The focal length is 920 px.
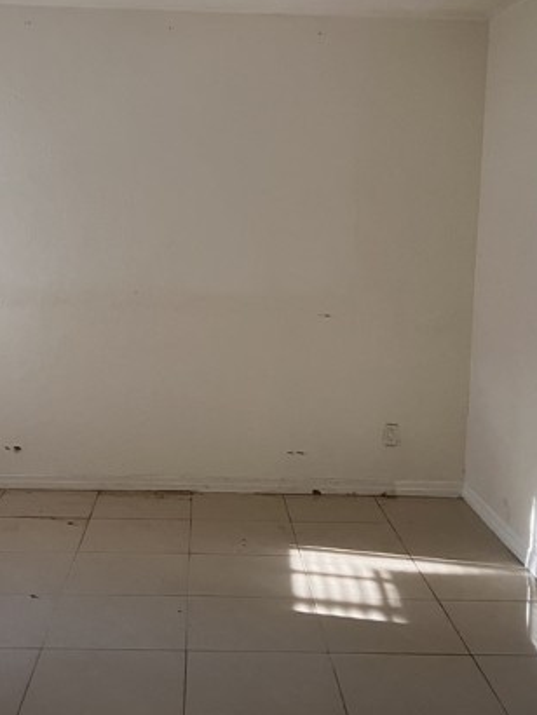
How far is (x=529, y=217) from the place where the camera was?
4.09 metres

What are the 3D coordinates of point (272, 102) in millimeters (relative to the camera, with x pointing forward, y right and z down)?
(4684, 22, -1308)

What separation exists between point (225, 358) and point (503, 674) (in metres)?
2.26

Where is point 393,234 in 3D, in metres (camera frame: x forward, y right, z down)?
(4.81, 0.65, -0.64)

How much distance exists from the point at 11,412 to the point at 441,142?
2.65 m

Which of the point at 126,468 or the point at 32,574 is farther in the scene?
the point at 126,468

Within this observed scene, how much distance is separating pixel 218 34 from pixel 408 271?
1.56 m

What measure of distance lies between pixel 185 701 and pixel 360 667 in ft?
2.05

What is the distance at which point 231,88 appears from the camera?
4661mm

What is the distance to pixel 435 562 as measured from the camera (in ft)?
13.5

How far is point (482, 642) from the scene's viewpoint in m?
3.37

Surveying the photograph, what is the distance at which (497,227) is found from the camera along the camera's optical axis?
451 cm

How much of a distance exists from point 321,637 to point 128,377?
78.0 inches

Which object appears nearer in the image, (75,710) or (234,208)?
(75,710)

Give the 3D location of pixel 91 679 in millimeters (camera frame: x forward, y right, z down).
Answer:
(3000, -570, 1033)

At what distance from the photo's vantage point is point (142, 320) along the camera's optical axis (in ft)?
15.8

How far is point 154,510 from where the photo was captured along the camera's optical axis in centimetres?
468

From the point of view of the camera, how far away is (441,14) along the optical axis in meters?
4.57

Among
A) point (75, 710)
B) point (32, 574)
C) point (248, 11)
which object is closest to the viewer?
point (75, 710)

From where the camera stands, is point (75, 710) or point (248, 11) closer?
point (75, 710)

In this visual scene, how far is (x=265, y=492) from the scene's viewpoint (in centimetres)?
498

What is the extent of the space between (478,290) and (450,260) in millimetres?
212

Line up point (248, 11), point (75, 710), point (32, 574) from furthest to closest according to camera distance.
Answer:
point (248, 11) → point (32, 574) → point (75, 710)
